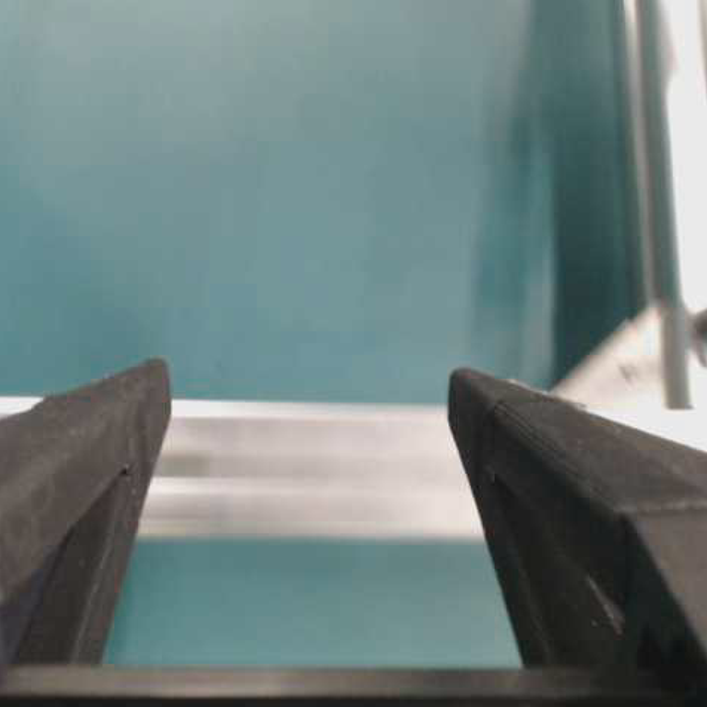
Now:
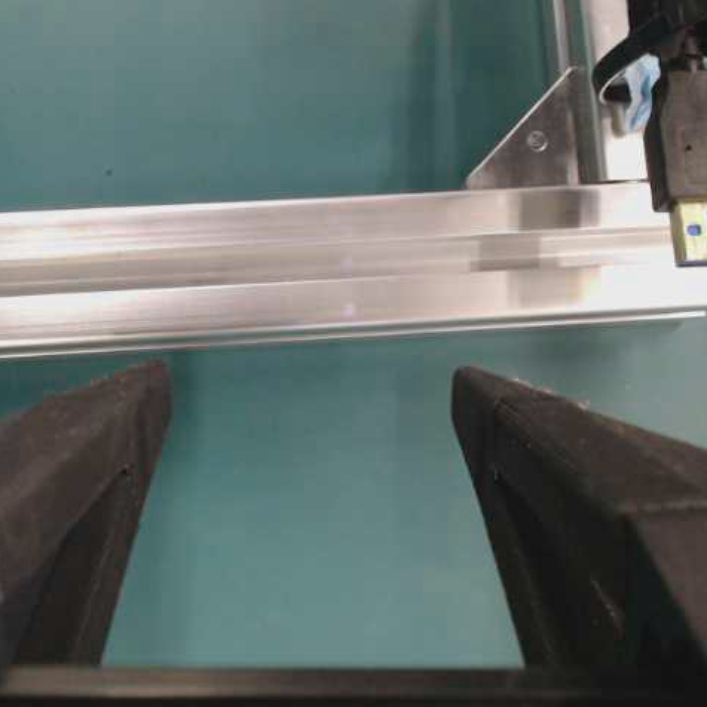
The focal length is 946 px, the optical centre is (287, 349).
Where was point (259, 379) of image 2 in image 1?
[343, 575]
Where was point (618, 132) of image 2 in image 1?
[704, 365]
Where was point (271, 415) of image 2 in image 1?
[352, 611]
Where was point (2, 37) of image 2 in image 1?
[125, 232]
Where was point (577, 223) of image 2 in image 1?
hidden
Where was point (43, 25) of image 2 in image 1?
[164, 224]
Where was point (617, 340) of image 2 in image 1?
hidden
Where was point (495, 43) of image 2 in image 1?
[580, 268]
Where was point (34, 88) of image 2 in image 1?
[151, 281]
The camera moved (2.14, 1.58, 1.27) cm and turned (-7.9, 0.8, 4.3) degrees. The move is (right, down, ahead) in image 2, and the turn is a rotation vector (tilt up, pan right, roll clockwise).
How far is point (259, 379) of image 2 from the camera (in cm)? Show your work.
In image 1: (343, 575)
Lens distortion: small
With the camera's turn undone = (343, 575) rotated by (7.9, -0.8, -4.3) degrees = (340, 436)
Shift in x = 340 − 259 = 81 px
Pixels from centre = 340 − 287 = 53 px
Depth = (focal length × move right − pixels from centre × move ahead) ÷ shift = (946 × 2.14 − 53 × 1.27) ÷ 81 = (2024.44 − 67.31) ÷ 81 = 1957.13 ÷ 81 = 24.2 cm
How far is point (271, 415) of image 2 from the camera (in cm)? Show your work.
In image 1: (352, 611)
Lens distortion: small
With the camera's turn undone = (352, 611) rotated by (7.9, -0.8, -4.3) degrees = (351, 470)
Shift in x = 351 − 271 = 80 px
Pixels from centre = 351 − 287 = 64 px
Depth = (focal length × move right − pixels from centre × move ahead) ÷ shift = (946 × 2.14 − 64 × 1.27) ÷ 80 = (2024.44 − 81.28) ÷ 80 = 1943.16 ÷ 80 = 24.3 cm
